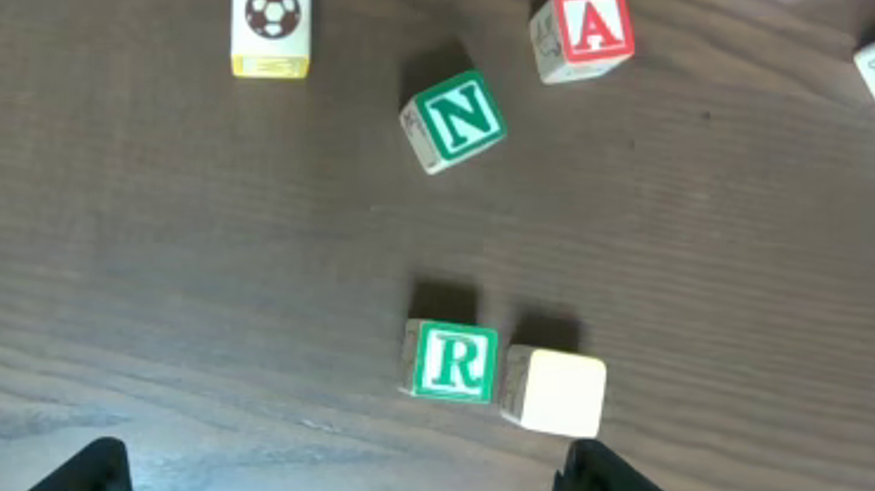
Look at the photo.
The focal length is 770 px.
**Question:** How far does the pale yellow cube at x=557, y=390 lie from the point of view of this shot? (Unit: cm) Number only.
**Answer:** 28.7

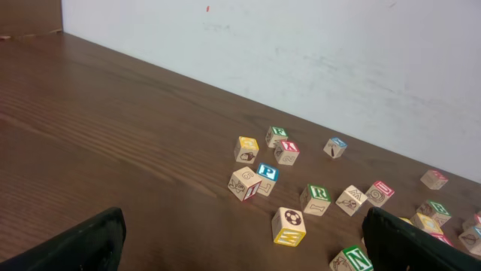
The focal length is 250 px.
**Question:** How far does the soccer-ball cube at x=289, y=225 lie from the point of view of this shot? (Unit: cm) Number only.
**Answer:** 27.8

